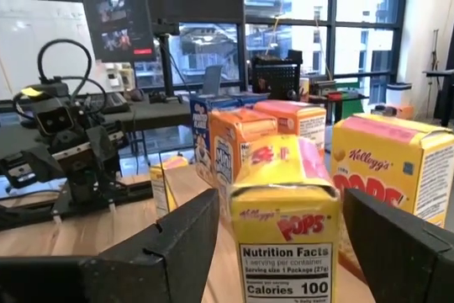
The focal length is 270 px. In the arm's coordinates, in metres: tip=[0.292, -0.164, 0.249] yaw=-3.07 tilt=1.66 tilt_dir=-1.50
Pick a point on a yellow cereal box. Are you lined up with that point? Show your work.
Yellow cereal box: at (285, 204)
Going straight down, the gripper lands at: (284, 198)
Error right in the image ~ -0.001 m
Error up in the image ~ -0.014 m
Image right, in the arm's axes = (cos(yaw), sin(yaw)) = (cos(-3.07), sin(-3.07)) = (-0.997, -0.072)
Image up, in the arm's axes = (-sin(yaw), cos(yaw)) = (0.072, -0.997)
Move = error right * image right + error up * image up = -0.001 * (-0.997, -0.072) + (-0.014) * (0.072, -0.997) = (0.000, 0.014) m
Goal = tip + move = (0.292, -0.164) + (0.000, 0.014) = (0.292, -0.150) m
Length of the move = sqrt(0.000**2 + 0.014**2) = 0.014 m
Lined up (within 0.02 m)? 0.014 < 0.02, so yes
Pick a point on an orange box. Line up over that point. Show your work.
Orange box: at (300, 116)
Going straight down, the gripper lands at: (284, 198)
Error right in the image ~ 0.029 m
Error up in the image ~ 0.158 m
Image right, in the arm's axes = (cos(yaw), sin(yaw)) = (cos(-3.07), sin(-3.07)) = (-0.997, -0.072)
Image up, in the arm's axes = (-sin(yaw), cos(yaw)) = (0.072, -0.997)
Move = error right * image right + error up * image up = 0.029 * (-0.997, -0.072) + 0.158 * (0.072, -0.997) = (-0.018, -0.160) m
Goal = tip + move = (0.292, -0.164) + (-0.018, -0.160) = (0.274, -0.324) m
Length of the move = sqrt((-0.018)**2 + (-0.160)**2) = 0.161 m
Already lined up (within 0.02 m)? 0.161 >= 0.02, so no
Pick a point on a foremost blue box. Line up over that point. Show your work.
Foremost blue box: at (205, 103)
Going straight down, the gripper lands at: (284, 198)
Error right in the image ~ -0.080 m
Error up in the image ~ 0.262 m
Image right, in the arm's axes = (cos(yaw), sin(yaw)) = (cos(-3.07), sin(-3.07)) = (-0.997, -0.072)
Image up, in the arm's axes = (-sin(yaw), cos(yaw)) = (0.072, -0.997)
Move = error right * image right + error up * image up = -0.080 * (-0.997, -0.072) + 0.262 * (0.072, -0.997) = (0.099, -0.255) m
Goal = tip + move = (0.292, -0.164) + (0.099, -0.255) = (0.391, -0.419) m
Length of the move = sqrt(0.099**2 + (-0.255)**2) = 0.274 m
Already lined up (within 0.02 m)? 0.274 >= 0.02, so no
